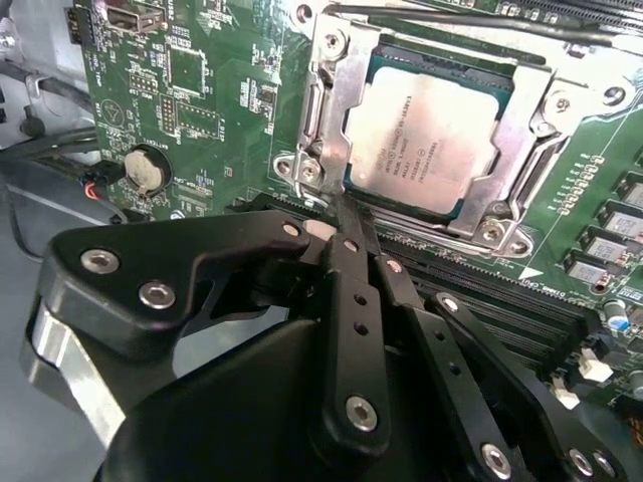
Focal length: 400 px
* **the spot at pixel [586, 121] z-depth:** 0.117 metres.
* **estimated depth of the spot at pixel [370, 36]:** 0.120 metres.
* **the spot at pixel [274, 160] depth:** 0.162 metres.
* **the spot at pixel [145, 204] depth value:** 0.205 metres.
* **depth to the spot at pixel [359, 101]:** 0.131 metres.
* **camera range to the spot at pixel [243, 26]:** 0.137 metres.
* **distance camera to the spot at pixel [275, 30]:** 0.134 metres.
